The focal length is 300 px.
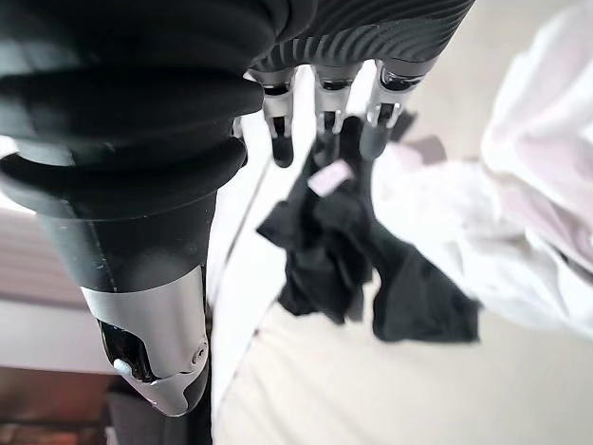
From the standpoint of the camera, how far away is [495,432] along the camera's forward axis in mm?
287

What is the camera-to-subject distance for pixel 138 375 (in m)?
0.081

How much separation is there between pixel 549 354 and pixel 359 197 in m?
0.267

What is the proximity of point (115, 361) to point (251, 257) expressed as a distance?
0.754 m

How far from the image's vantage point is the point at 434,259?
0.326 metres

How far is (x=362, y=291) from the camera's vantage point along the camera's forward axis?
429 millimetres

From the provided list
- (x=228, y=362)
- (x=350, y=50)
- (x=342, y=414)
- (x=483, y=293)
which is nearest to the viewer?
(x=350, y=50)

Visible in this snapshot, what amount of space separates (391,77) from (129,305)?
0.111 meters

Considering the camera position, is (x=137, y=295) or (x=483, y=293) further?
(x=483, y=293)

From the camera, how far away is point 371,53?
0.093 meters

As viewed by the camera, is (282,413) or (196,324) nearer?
(196,324)

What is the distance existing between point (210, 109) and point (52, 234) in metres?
0.039

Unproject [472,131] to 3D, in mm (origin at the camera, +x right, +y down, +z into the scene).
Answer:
(200, -103, 358)

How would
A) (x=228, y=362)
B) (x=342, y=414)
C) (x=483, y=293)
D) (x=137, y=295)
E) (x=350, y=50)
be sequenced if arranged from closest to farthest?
(x=137, y=295)
(x=350, y=50)
(x=483, y=293)
(x=342, y=414)
(x=228, y=362)

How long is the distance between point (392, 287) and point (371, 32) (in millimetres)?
316

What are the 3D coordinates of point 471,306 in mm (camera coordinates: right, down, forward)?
(176, 85, 308)

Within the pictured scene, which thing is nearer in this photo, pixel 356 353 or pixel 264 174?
pixel 356 353

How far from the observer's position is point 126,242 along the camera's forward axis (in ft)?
0.188

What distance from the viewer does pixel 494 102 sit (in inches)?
13.61

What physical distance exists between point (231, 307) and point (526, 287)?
29.34 inches

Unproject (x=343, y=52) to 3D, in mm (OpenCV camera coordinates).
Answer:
(14, -50, 92)

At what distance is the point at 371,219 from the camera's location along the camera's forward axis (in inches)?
16.32

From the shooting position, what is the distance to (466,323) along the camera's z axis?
30.8 cm
